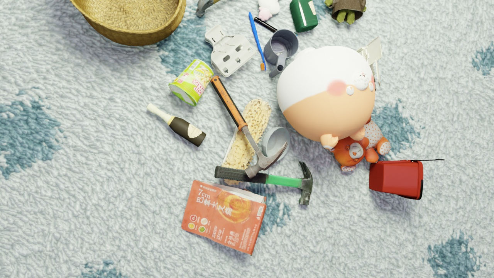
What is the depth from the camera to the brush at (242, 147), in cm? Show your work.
Edge pixels: (262, 99), (227, 184)
Physical size across the view ≈ 27.2 cm
Size in pixels = √((262 − 227)² + (184 − 99)²) = 92 px
Focal length ≈ 350 px
Depth = focal length × physical size / size in pixels = 350 × 27.2 / 92 = 103.5 cm
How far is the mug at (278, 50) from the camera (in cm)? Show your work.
Edge pixels: (296, 36), (269, 75)
Physical size across the view ≈ 14.2 cm
Size in pixels = √((296 − 269)² + (75 − 36)²) = 47 px
Depth = focal length × physical size / size in pixels = 350 × 14.2 / 47 = 105.7 cm
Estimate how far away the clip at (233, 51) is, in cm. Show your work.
Edge pixels: (209, 29), (240, 67)
Physical size across the view ≈ 14.5 cm
Size in pixels = √((240 − 209)² + (67 − 29)²) = 49 px
Depth = focal length × physical size / size in pixels = 350 × 14.5 / 49 = 103.6 cm
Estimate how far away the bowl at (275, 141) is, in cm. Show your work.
Edge pixels: (278, 126), (278, 160)
Physical size across the view ≈ 10.2 cm
Size in pixels = 160 − 126 = 34 px
Depth = focal length × physical size / size in pixels = 350 × 10.2 / 34 = 105.0 cm
